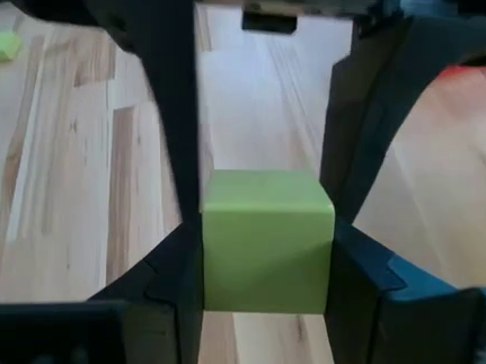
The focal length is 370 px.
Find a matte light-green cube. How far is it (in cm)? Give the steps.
Location: (267, 207)
Edge pixels: (204, 240), (331, 243)
Size in the image = √((331 − 204)² + (243 − 240)²) = 127 px
Actual size ≈ 3.0 cm
Depth = focal length × actual size / size in the image = 370 × 3.0 / 127 = 8.7 cm
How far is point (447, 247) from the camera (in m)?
0.23
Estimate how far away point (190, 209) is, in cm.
11.1
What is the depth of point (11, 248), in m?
0.28
